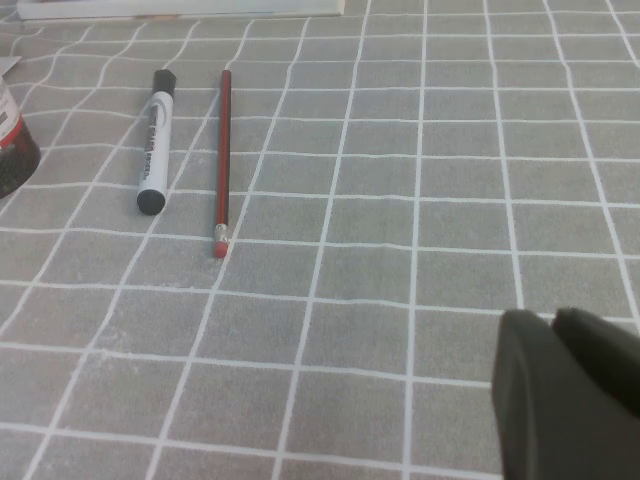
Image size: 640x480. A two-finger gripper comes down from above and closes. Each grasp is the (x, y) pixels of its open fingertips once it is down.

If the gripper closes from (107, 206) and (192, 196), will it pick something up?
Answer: No

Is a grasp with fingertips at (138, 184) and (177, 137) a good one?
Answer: No

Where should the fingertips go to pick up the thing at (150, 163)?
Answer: [[134, 141], [188, 134]]

